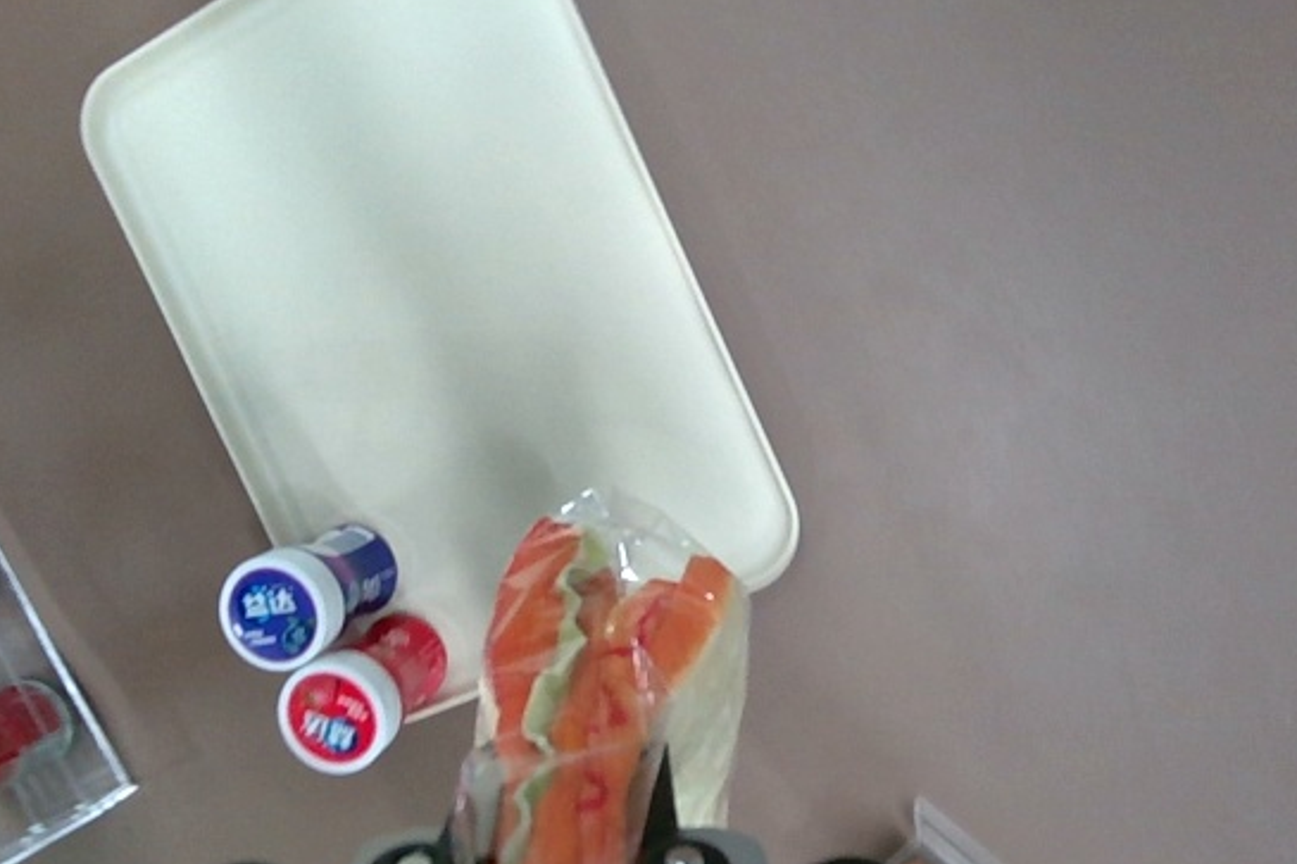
Find the real distance, not the image one, between the blue-capped bottle @ 291,598 and the tray @ 372,170. I need it in cm. Reply in plain English.
About 22.0 cm, straight-line.
What's the minimum gripper opening that fits around the blue-capped bottle @ 291,598 (cm)? Reply in plain English.
4.7 cm or so.
How far into the scene is the tray @ 372,170, counting from the camera (cm)? Reply in plain English.
46.8 cm or so.
